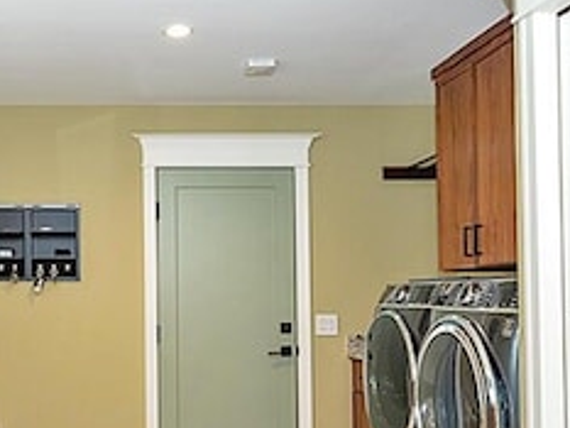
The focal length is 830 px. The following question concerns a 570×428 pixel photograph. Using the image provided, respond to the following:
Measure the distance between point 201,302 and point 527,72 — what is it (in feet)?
9.84

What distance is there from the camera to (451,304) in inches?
119

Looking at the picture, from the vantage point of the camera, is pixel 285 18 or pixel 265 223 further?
pixel 265 223

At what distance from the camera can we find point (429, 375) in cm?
309

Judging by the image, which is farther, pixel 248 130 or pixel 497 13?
pixel 248 130

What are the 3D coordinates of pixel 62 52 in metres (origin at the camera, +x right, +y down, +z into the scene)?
(-1.05, -0.75, 3.93)

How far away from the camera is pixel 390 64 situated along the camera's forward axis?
174 inches

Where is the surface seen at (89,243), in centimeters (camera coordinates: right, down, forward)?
(-118, 18, 491)

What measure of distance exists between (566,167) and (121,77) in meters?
2.72

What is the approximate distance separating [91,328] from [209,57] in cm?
179

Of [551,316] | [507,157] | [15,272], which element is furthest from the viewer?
[15,272]

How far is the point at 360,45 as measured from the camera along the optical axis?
4.06 m

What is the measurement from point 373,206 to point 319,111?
0.67 m

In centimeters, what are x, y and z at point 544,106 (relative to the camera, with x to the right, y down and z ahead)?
(67, -27, 232)

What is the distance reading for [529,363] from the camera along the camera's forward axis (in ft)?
7.52

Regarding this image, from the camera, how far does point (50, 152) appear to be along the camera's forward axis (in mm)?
4947

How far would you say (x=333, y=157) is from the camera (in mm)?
5206

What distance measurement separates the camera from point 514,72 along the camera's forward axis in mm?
2552

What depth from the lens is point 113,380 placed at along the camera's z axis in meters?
4.84

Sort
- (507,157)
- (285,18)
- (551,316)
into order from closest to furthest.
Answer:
1. (551,316)
2. (507,157)
3. (285,18)

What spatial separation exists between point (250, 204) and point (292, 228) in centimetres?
30

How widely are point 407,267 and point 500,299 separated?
2.55 m

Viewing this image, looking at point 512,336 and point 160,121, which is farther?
point 160,121
